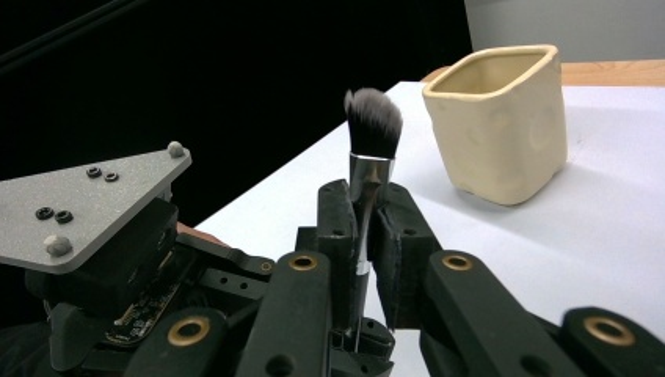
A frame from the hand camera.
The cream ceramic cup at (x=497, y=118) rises 107 millimeters from the work surface.
